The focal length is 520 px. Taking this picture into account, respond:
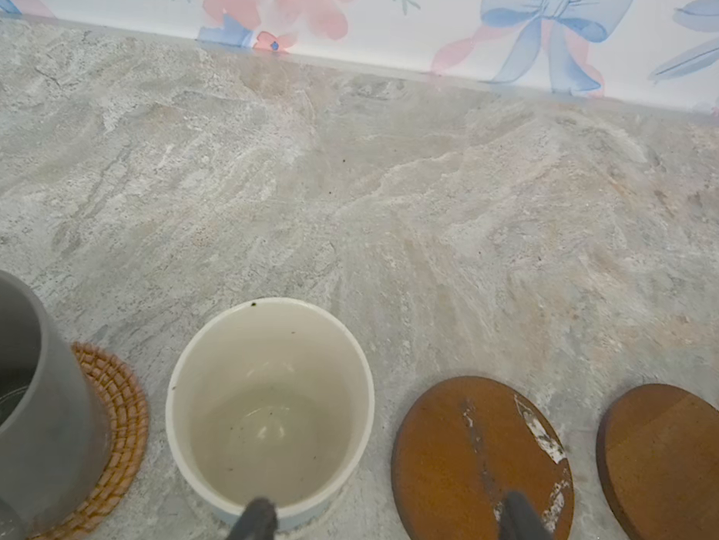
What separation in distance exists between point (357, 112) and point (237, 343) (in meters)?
0.272

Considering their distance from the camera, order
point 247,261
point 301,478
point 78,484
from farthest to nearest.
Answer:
point 247,261
point 301,478
point 78,484

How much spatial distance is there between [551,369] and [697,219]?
22.7 cm

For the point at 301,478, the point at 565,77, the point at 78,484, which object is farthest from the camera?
the point at 565,77

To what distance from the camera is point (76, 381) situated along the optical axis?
0.784ft

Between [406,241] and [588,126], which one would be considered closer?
[406,241]

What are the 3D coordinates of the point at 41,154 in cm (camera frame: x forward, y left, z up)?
(38.9, 23.5, 8.1)

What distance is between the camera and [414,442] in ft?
1.035

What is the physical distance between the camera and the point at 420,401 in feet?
1.078

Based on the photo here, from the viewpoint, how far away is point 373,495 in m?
0.310

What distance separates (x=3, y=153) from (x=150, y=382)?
0.676 feet

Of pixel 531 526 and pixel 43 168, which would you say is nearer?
pixel 531 526

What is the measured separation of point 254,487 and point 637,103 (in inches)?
21.17

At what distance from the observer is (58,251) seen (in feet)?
1.162

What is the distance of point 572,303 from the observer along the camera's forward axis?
0.394 metres

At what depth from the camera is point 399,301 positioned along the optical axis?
37.4 cm

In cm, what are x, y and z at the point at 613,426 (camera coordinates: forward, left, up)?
(33.9, -16.5, -9.4)

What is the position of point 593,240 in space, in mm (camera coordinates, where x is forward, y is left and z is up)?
(429, -197, 24)

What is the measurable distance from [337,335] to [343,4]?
0.347 metres

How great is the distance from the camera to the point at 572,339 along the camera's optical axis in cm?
37.9

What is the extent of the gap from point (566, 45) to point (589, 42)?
23 mm

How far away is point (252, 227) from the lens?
0.385m

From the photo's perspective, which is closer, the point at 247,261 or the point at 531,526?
the point at 531,526
